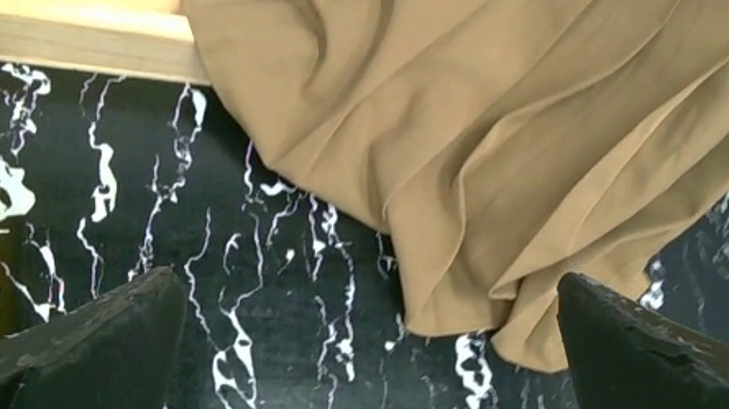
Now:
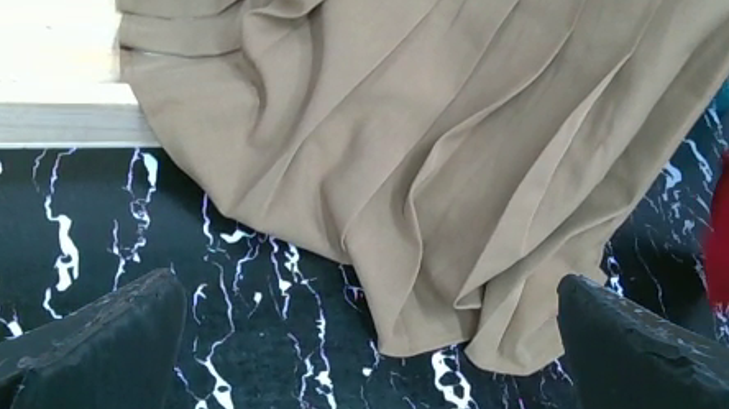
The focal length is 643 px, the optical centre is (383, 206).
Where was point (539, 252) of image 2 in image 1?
[586, 252]
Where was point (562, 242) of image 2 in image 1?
[612, 246]
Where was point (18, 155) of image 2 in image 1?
[68, 76]
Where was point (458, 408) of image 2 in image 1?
[476, 395]
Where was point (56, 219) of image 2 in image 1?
[99, 147]
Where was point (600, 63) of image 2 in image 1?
[689, 66]
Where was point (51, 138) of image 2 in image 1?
[103, 63]
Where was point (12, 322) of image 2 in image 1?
[44, 247]
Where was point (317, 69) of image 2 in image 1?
[383, 28]
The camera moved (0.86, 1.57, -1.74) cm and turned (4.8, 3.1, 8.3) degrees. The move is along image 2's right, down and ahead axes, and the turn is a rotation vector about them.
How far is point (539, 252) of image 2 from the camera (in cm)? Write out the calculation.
Match in image 1: (586, 252)
Lens distortion: small
Without the rotation = (586, 252) rotated by (-4.8, -3.1, -8.3) degrees = (558, 278)
Shift in y = 278 - 252 = 26 px
Pixels from centre = 278 - 206 = 72 px
Depth = (focal length × move down - pixels from centre × move ahead) / shift = (643 × 1.57 - 72 × (-1.74)) / 26 = (1009.51 - (-125.28)) / 26 = 1134.79 / 26 = 43.6 cm
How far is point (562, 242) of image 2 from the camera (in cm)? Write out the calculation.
Match in image 1: (612, 246)
Lens distortion: small
Without the rotation = (612, 246) rotated by (-4.8, -3.1, -8.3) degrees = (582, 268)
Shift in y = 268 - 242 = 26 px
Pixels from centre = 268 - 206 = 62 px
Depth = (focal length × move down - pixels from centre × move ahead) / shift = (643 × 1.57 - 62 × (-1.74)) / 26 = (1009.51 - (-107.88)) / 26 = 1117.39 / 26 = 43.0 cm
